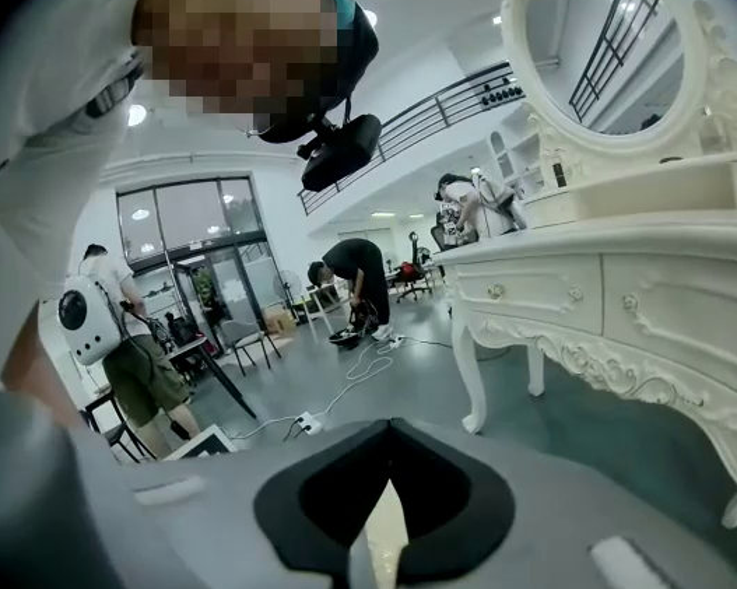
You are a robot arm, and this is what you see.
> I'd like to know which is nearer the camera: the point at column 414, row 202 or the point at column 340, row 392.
the point at column 340, row 392
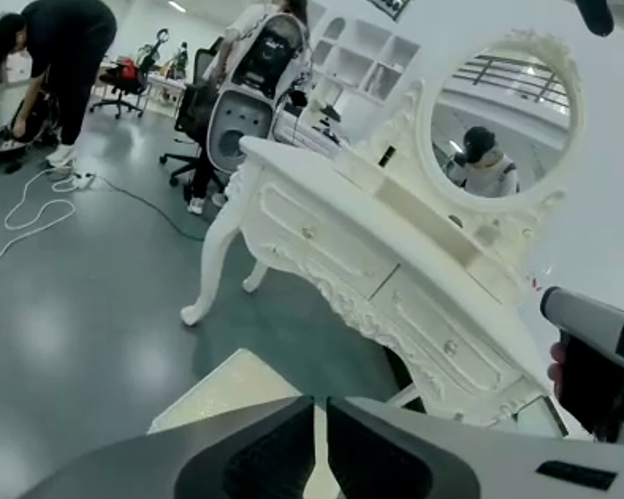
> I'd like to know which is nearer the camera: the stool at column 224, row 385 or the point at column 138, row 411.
the stool at column 224, row 385
